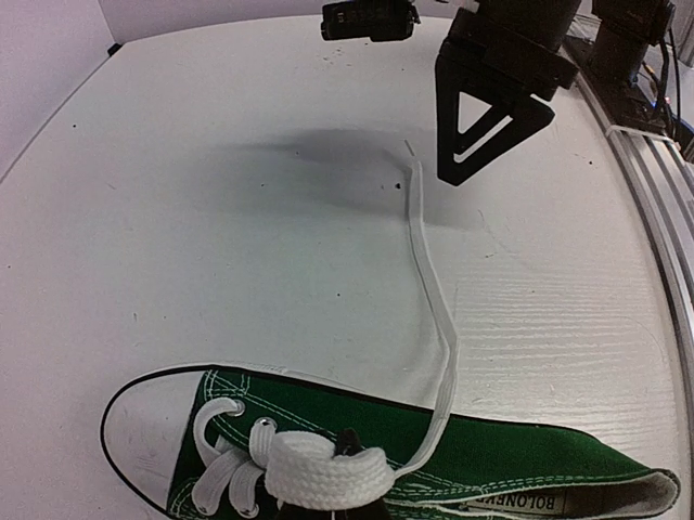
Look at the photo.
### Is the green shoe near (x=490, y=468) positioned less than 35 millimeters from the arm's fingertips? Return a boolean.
False

